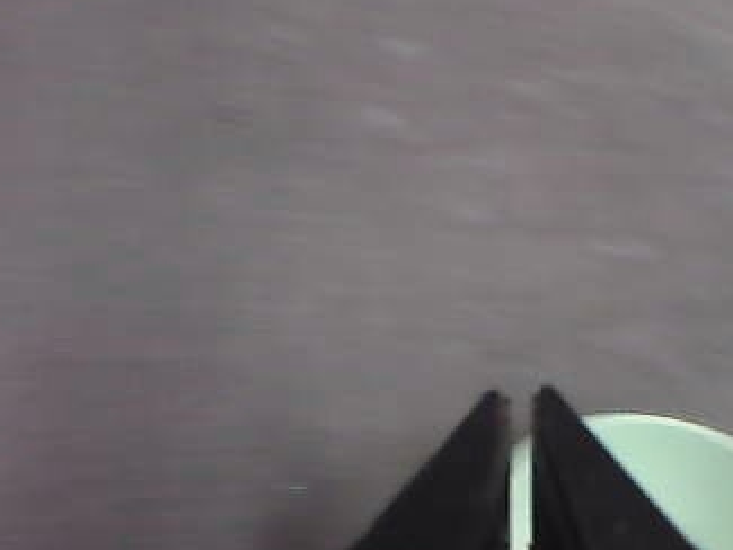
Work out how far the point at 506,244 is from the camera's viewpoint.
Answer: 48.2 cm
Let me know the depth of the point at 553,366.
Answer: 43.2 cm
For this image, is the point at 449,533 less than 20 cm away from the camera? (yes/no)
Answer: Yes
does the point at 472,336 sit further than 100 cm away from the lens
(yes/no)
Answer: No
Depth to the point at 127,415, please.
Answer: 38.2 cm
